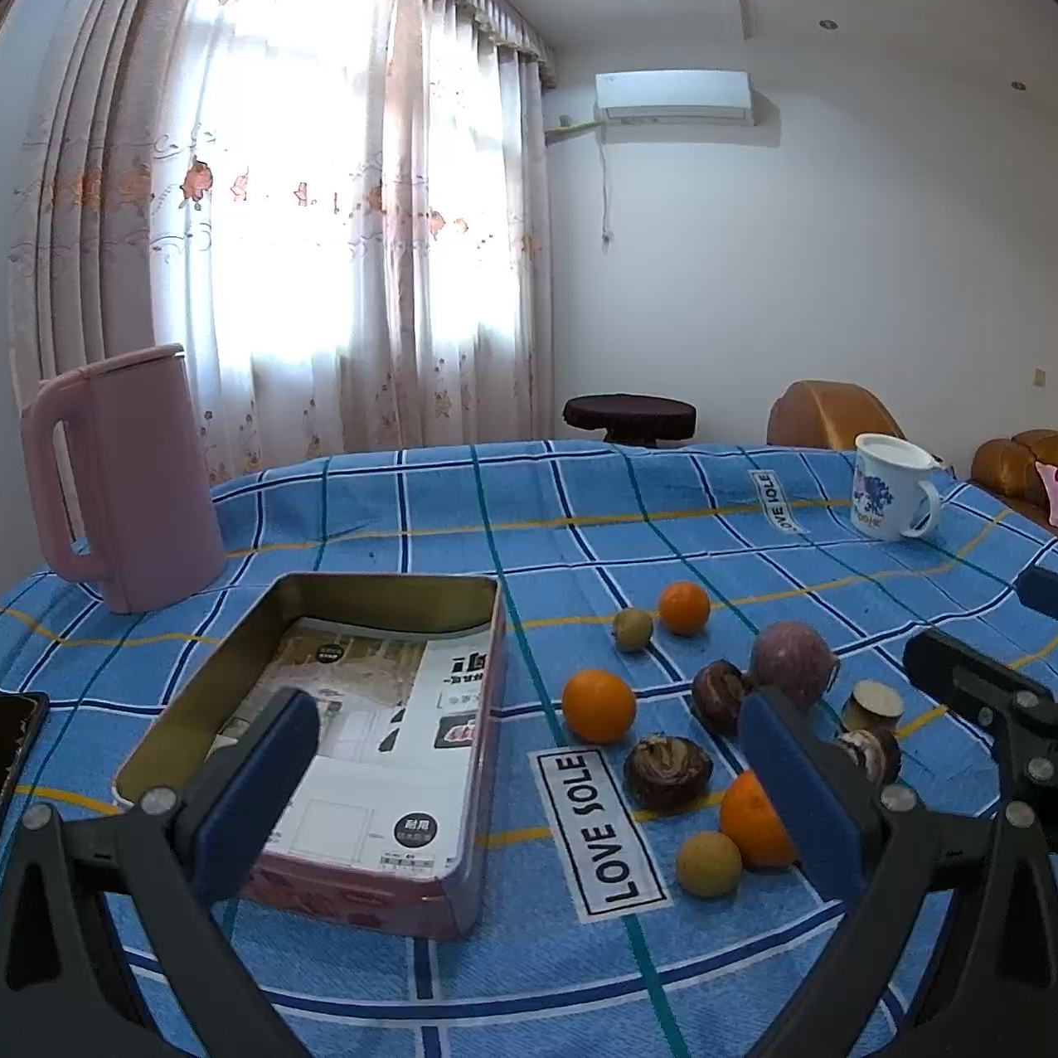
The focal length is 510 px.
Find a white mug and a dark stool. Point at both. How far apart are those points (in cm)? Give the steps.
White mug: pixel (891, 486), depth ≈ 42.6 cm
Dark stool: pixel (627, 414), depth ≈ 208.1 cm
Offset in the image plane ≈ 50.2 cm
Depth offset = 208.1 - 42.6 = 165.5 cm
Straight-line distance = √(offset in the image plane² + depth offset²) = √(50.2² + 165.5²) = 172.9 cm
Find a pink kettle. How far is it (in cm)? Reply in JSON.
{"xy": [123, 477], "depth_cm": 30.7}
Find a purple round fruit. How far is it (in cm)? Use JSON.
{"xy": [793, 664], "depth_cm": 22.9}
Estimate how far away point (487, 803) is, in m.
0.194
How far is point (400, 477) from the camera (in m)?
0.493
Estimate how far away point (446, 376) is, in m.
1.790
